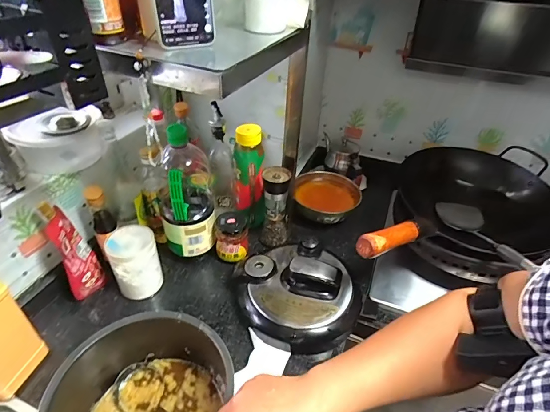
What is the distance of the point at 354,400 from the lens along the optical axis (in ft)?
1.086

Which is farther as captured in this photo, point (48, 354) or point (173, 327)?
point (48, 354)

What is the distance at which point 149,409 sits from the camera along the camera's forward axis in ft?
1.636

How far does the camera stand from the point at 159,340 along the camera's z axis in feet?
1.707

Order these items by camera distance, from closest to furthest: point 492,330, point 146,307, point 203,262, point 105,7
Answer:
point 492,330 < point 105,7 < point 146,307 < point 203,262

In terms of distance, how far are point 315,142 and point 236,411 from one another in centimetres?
88.7

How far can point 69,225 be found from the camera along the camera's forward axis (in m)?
0.622

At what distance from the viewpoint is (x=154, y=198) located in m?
0.726

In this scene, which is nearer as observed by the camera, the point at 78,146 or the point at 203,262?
the point at 78,146

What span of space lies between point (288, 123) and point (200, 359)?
0.463 meters

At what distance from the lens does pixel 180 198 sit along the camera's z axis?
2.077 ft

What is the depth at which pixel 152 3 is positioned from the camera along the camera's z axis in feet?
1.343

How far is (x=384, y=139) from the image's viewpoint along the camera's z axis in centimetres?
100.0

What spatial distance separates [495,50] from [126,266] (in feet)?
2.758

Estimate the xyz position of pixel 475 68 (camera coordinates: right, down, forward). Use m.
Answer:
(0.435, -0.299, 0.757)

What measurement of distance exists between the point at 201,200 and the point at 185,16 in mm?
349

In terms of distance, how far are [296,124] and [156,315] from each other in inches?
17.69

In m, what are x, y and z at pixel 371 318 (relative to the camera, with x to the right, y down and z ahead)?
(0.179, 0.209, 0.645)

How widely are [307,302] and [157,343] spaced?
256mm

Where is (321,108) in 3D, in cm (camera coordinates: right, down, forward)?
(14.0, -29.1, 103.9)

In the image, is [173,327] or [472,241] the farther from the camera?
[472,241]

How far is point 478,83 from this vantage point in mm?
795

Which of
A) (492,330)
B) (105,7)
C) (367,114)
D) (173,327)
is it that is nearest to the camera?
(492,330)
